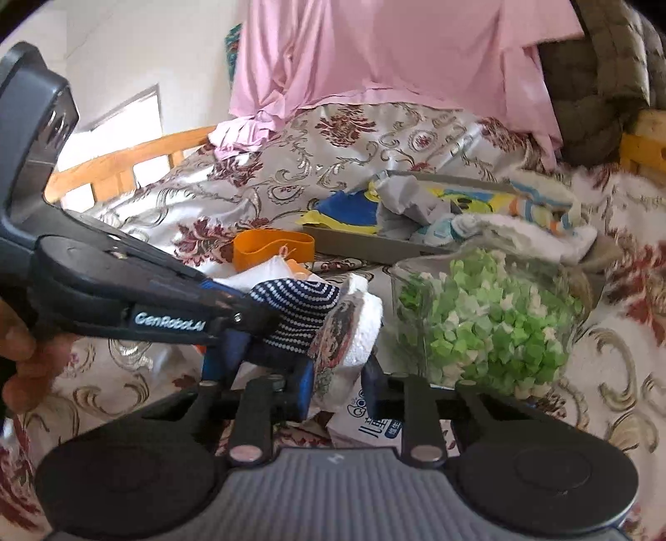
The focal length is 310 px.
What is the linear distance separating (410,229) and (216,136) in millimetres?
691

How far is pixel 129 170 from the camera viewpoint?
1.852 ft

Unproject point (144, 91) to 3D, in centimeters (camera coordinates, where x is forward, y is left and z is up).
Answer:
(119.1, 106.2, 108.7)

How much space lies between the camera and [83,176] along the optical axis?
0.448 metres

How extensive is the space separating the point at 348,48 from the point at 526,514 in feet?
3.787

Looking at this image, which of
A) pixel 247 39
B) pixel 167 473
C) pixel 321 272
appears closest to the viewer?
pixel 167 473

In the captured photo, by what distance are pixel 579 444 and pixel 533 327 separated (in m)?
0.142

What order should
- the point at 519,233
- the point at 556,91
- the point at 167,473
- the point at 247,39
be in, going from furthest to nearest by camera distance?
1. the point at 247,39
2. the point at 556,91
3. the point at 519,233
4. the point at 167,473

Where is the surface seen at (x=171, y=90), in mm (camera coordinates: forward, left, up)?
(1162, 841, 1004)

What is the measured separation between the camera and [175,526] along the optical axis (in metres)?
0.032

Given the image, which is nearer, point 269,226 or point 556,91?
point 269,226

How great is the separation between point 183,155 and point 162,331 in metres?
0.834

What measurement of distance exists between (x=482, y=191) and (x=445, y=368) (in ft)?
1.294

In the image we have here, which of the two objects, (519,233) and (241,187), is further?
(241,187)

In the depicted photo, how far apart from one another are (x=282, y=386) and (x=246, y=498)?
0.049 m

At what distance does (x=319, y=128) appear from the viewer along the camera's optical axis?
67.7cm

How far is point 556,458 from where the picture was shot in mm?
45

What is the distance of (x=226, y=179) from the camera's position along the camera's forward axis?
1.839 ft

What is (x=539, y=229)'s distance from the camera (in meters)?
0.228

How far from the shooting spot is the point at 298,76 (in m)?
0.876

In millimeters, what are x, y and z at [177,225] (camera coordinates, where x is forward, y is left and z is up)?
(402, 234, 93)

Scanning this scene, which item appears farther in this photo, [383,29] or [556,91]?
[383,29]

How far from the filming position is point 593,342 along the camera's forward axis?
178mm
